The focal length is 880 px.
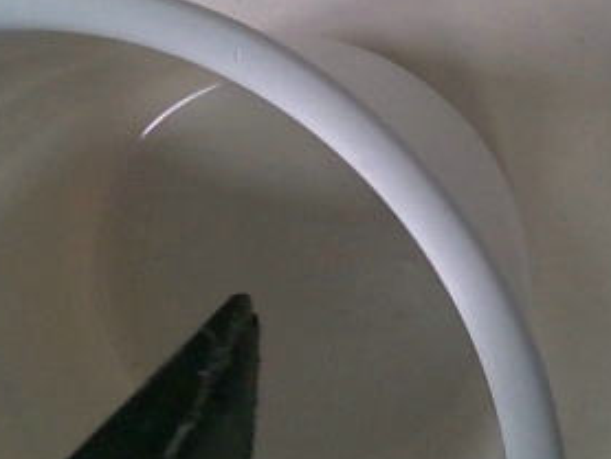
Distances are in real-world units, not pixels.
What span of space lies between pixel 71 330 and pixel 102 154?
1.23 inches

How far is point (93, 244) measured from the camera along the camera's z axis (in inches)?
6.68

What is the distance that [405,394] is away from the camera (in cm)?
16.3

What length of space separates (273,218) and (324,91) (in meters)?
0.095

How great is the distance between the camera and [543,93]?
148 mm

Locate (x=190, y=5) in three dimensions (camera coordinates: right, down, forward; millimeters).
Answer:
(-10, -19, 73)

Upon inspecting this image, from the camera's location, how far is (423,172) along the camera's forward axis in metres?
0.069

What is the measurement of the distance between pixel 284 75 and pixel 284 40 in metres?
0.091

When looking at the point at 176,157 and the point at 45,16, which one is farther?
the point at 176,157

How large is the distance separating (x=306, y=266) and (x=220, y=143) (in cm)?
2.8

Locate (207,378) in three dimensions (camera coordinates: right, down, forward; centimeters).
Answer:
(-0.9, 1.4, 8.6)

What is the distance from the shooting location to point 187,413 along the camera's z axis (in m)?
0.081

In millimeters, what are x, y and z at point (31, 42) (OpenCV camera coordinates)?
(-26, -18, 85)

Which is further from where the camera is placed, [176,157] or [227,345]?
[176,157]

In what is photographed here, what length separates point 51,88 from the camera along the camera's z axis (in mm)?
120

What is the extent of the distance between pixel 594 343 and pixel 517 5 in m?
0.061

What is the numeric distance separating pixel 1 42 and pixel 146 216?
87mm

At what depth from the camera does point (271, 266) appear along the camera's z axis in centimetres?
16.5

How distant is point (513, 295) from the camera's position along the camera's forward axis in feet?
0.229

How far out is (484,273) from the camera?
2.71 inches
